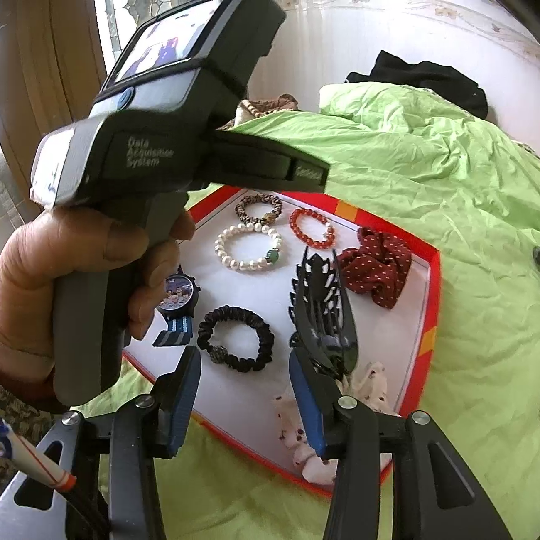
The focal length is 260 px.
The breadth of the black scrunchie near (219,355) is about fifty-eight millimetres.
The dark red dotted scrunchie near (376,267) lies at roughly two hundred four millimetres from the camera.
